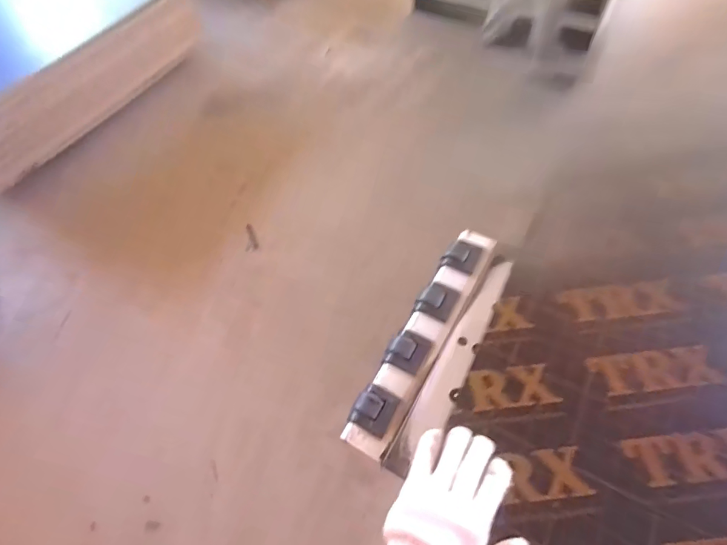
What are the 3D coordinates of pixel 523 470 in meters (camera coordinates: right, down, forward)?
(0.187, 0.233, 0.497)

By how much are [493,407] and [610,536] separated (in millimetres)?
171

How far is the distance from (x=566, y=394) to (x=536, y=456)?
93 mm

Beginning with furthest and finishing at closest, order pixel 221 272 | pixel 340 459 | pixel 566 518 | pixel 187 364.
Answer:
pixel 221 272
pixel 187 364
pixel 340 459
pixel 566 518

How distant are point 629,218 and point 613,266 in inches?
3.74

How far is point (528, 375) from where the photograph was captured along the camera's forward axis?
1.842 feet

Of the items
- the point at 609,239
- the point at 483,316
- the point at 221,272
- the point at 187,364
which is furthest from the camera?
the point at 221,272

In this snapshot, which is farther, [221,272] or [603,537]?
[221,272]

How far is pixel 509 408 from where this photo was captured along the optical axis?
539mm

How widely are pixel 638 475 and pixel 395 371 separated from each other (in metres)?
0.304

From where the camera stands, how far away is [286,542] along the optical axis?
1276mm

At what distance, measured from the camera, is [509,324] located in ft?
1.973

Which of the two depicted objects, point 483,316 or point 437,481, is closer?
point 437,481

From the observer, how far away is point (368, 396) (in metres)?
0.581

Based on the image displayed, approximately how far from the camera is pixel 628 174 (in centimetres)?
75.7

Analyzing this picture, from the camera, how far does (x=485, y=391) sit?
552 millimetres

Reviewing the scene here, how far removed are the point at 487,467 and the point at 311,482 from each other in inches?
40.16

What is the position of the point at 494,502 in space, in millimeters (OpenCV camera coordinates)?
(143, 252, 462)

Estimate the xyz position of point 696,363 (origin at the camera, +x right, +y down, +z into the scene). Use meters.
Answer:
(0.444, 0.122, 0.573)

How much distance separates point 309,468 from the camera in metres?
1.366

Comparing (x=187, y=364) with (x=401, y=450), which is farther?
(x=187, y=364)

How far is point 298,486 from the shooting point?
1344 millimetres

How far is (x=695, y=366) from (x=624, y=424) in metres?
0.138
